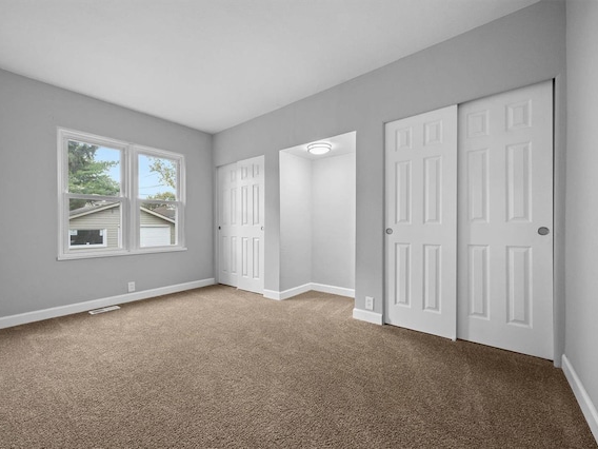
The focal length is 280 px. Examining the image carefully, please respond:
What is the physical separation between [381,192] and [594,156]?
1583 millimetres

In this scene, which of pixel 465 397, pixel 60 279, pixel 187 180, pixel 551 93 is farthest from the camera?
pixel 187 180

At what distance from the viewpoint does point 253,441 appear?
139 centimetres

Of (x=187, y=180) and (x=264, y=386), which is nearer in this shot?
(x=264, y=386)

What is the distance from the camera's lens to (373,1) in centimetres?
216

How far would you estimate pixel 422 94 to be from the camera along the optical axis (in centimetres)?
275

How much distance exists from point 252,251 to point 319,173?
1.65 metres

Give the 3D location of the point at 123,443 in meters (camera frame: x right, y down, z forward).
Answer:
(-0.86, 1.07, 1.36)

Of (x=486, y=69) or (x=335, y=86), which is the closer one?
(x=486, y=69)

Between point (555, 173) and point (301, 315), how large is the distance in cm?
263

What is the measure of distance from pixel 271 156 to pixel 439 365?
3.16 meters

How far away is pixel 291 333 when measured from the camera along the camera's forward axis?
2.78m

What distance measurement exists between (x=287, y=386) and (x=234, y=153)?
12.0 ft

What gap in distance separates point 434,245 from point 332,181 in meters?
2.11

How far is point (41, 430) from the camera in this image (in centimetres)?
143

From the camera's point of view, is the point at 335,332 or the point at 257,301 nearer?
the point at 335,332

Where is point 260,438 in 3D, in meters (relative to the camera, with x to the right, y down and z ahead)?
(-0.19, 1.07, 1.41)

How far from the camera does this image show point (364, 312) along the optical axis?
312 cm

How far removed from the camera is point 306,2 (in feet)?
7.07

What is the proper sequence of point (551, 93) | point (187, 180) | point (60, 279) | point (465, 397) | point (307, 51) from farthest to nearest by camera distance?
point (187, 180)
point (60, 279)
point (307, 51)
point (551, 93)
point (465, 397)

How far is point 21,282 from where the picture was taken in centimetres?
297

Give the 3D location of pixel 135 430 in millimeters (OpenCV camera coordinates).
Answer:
(-854, 1070, 1445)

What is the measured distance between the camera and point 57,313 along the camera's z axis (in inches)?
126
